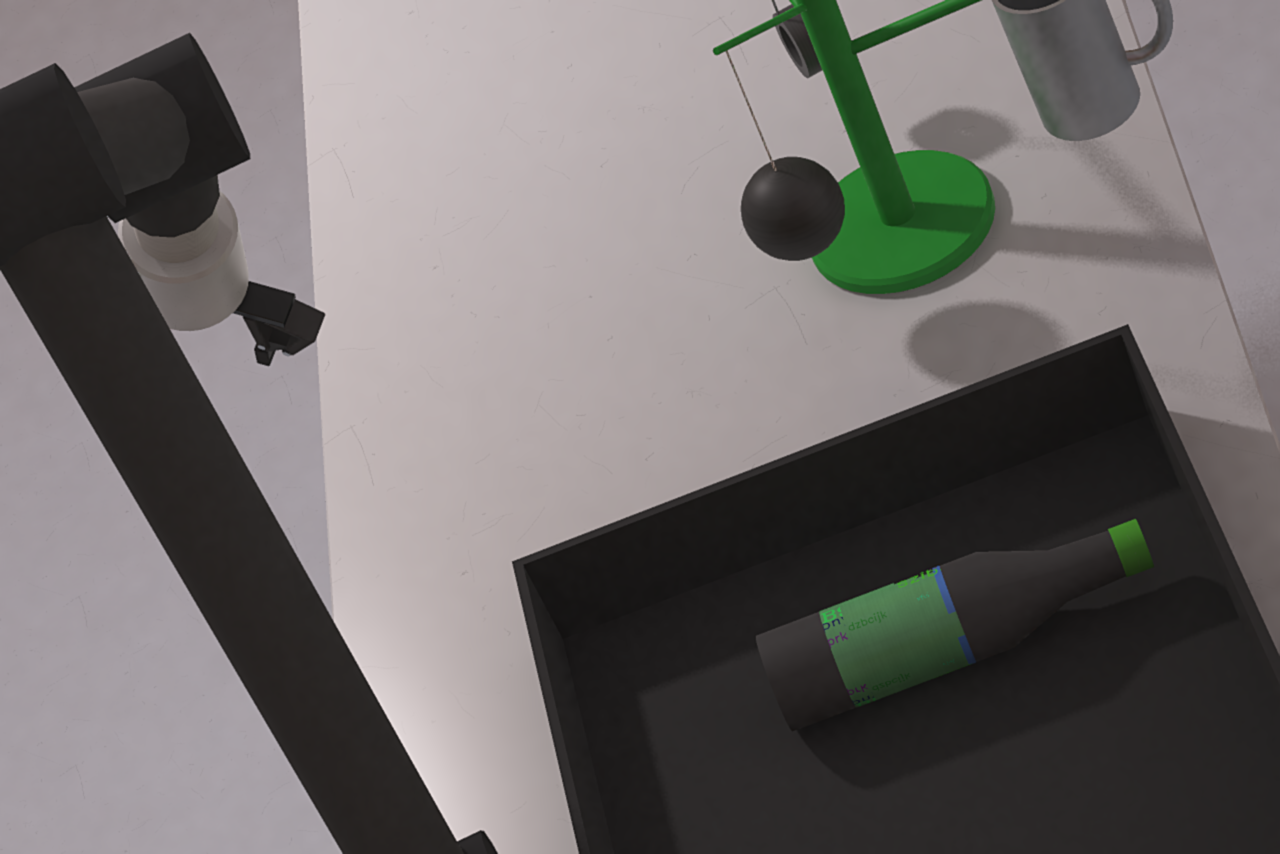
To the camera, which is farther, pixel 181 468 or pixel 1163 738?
pixel 1163 738

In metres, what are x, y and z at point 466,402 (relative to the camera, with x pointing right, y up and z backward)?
(-0.117, 0.017, -2.357)

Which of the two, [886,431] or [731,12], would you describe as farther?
[731,12]

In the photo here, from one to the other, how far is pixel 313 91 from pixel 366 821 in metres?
0.994

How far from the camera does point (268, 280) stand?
12.785 feet

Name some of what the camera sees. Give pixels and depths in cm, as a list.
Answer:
- bottle (935, 622): 200.7 cm

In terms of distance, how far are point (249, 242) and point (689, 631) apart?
1908 mm

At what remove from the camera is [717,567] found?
2.154m

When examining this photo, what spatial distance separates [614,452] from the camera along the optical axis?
2.275 metres

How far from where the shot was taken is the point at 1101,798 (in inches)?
76.65

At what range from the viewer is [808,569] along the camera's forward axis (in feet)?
7.026

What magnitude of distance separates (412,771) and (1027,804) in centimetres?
37.4

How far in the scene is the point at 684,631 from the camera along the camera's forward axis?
2140mm

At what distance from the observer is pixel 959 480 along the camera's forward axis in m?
2.143

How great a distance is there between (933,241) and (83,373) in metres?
0.808

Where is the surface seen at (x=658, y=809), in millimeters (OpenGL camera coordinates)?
(11, -225, -2048)

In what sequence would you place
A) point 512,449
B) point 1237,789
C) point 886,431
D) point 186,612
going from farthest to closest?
point 186,612 → point 512,449 → point 886,431 → point 1237,789

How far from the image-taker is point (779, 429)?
88.15 inches
